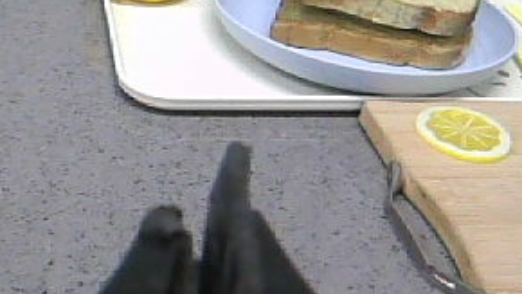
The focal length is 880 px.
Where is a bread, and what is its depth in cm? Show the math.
Location: (306, 27)
Edge pixels: (273, 21), (465, 52)
Size in the image = √((465 - 273)² + (52 - 21)²) = 194 px
Real size ≈ 13.4 cm
Distance = focal length × real size / size in the image = 880 × 13.4 / 194 = 60.8 cm
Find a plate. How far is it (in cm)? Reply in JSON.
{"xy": [245, 0], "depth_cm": 67.5}
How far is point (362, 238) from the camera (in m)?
0.461
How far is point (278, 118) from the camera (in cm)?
56.1
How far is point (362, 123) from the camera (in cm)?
56.2
